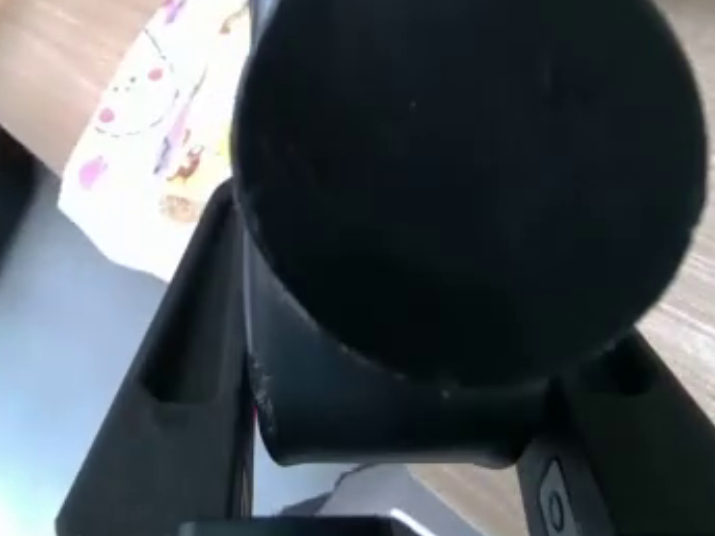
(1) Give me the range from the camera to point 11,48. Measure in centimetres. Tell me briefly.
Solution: I'd estimate 69 cm.
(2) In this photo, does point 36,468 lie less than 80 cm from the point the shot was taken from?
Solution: no
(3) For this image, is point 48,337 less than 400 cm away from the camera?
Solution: yes
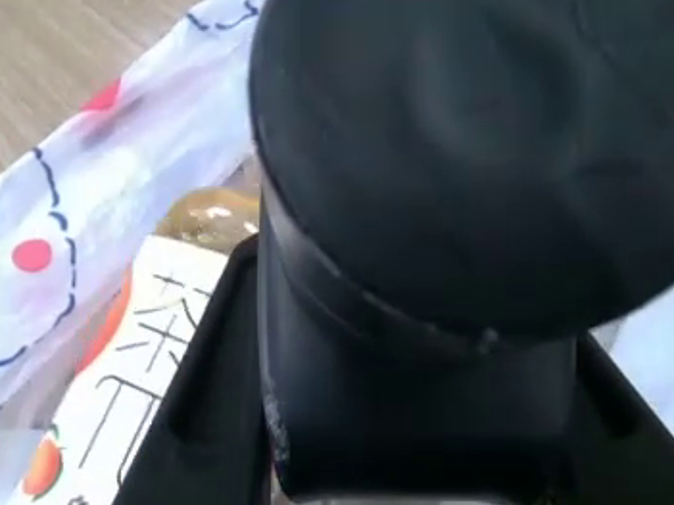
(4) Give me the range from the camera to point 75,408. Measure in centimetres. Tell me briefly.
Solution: I'd estimate 16 cm.
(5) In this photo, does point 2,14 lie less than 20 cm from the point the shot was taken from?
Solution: no
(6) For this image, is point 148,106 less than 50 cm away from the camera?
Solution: yes
